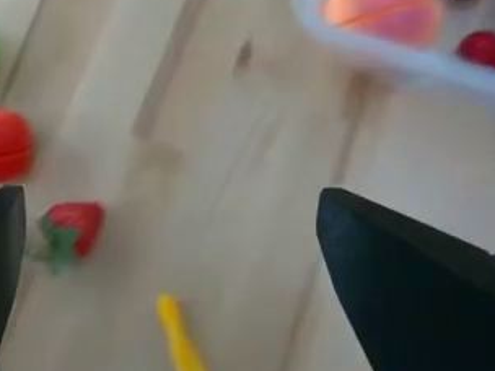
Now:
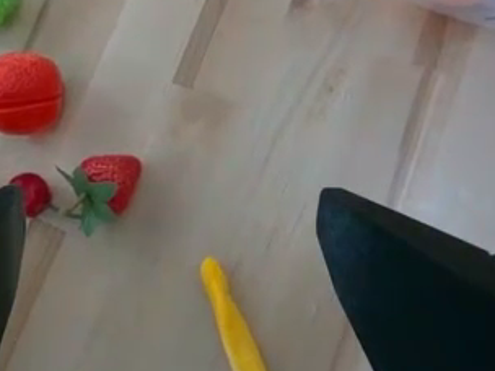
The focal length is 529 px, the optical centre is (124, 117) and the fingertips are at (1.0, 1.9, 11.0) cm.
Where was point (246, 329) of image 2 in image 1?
[198, 358]
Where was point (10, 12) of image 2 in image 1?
out of view
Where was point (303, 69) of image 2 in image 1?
[246, 121]
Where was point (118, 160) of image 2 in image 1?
[82, 206]
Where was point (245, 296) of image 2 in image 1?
[197, 330]
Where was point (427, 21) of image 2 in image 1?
[351, 79]
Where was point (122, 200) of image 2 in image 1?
[86, 244]
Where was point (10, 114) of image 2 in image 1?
out of view
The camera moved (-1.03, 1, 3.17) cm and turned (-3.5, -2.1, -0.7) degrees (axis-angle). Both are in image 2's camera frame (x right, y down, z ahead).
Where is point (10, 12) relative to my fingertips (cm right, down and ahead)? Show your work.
In image 1: out of view, so can't triangulate
Estimated depth ≈ 30.6 cm
Right of the camera = (x − centre x) × depth / focal length = (10 − 124) × 30.6 / 529 = -6.6 cm
Down from the camera = (y − centre y) × depth / focal length = (12 − 117) × 30.6 / 529 = -6.1 cm
From the fingertips = (right, down, depth) − fingertips = (-6.6, -6.1, 30.6) − (1.0, 1.9, 11.0) = (-7.6, -8.0, 19.6) cm
Between the fingers? no
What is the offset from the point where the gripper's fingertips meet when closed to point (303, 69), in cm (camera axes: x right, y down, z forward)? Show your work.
In image 1: (246, 121)
Lens distortion: small
Corrected for the turn = (246, 121) rotated by (3.5, 2.1, 0.7) degrees = (267, 90)
Shift in x = 267 − 303 = -36 px
Pixels from centre = 267 − 124 = 143 px
Depth = (focal length × move right − pixels from centre × move ahead) / shift = (529 × (-1.03) − 143 × 3.17) / (-36) = (-544.87 − 453.31) / (-36) = -998.18 / (-36) = 27.7 cm
Right of the camera = (x − centre x) × depth / focal length = (303 − 124) × 27.7 / 529 = 9.4 cm
Down from the camera = (y − centre y) × depth / focal length = (69 − 117) × 27.7 / 529 = -2.5 cm
From the fingertips = (right, down, depth) − fingertips = (9.4, -2.5, 27.7) − (1.0, 1.9, 11.0) = (8.4, -4.4, 16.7) cm
Between the fingers? no
